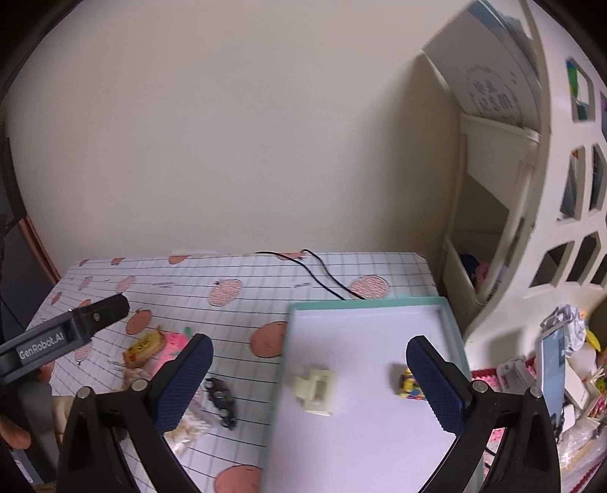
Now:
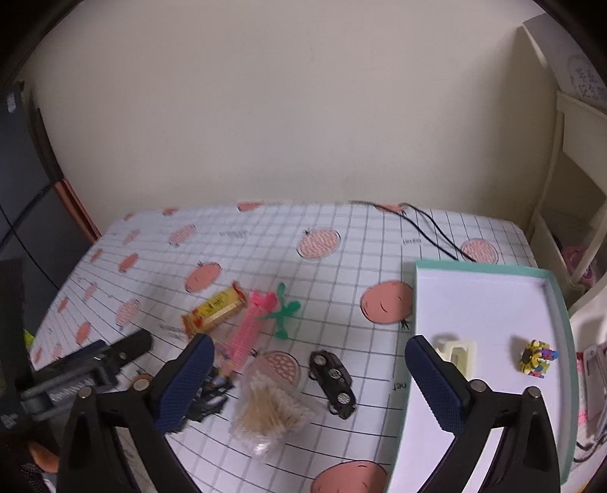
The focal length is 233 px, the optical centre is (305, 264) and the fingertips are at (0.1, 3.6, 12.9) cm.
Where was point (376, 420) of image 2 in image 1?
[258, 433]
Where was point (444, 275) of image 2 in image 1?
[322, 313]
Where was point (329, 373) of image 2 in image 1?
[215, 394]
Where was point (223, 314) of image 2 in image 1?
[150, 351]
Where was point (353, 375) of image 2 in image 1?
[239, 398]
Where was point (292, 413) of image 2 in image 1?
[192, 424]
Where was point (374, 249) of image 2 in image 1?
[268, 295]
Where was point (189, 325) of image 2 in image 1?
[126, 360]
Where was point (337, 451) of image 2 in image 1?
[230, 457]
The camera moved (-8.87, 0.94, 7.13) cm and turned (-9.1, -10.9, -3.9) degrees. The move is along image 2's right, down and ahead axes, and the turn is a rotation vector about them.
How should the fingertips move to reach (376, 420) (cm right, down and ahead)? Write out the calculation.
Match in image 1: (258, 433)
Lens distortion: too large to triangulate
Estimated depth ≈ 17.1 cm
Right of the camera ≈ 6.5 cm
Down from the camera ≈ 14.4 cm
Offset = (right, down, depth) − fingertips = (6.5, 14.4, 17.1) − (0.1, 3.6, 12.9) = (6.4, 10.8, 4.2) cm
Would the fingertips close on that exact spot? no
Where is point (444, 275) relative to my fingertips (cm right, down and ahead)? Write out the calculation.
Match in image 1: (322, 313)
Lens distortion: too large to triangulate
Estimated depth ≈ 25.8 cm
Right of the camera ≈ 17.6 cm
Down from the camera ≈ 1.4 cm
Offset = (right, down, depth) − fingertips = (17.6, 1.4, 25.8) − (0.1, 3.6, 12.9) = (17.5, -2.2, 12.9) cm
Would the fingertips close on that exact spot? no
